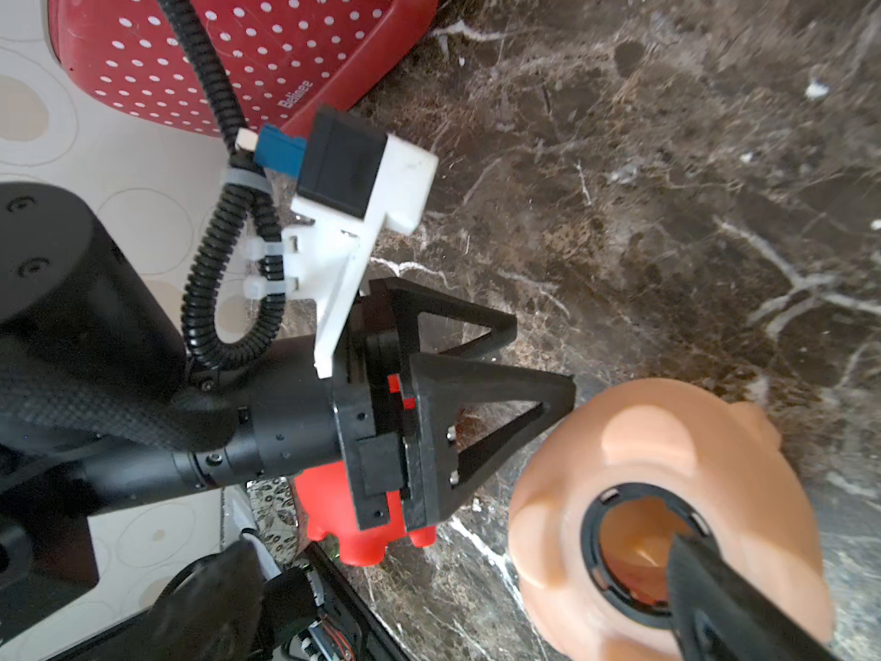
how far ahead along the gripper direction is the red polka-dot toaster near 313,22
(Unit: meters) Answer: 0.265
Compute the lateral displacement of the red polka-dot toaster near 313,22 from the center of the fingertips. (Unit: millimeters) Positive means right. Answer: -101
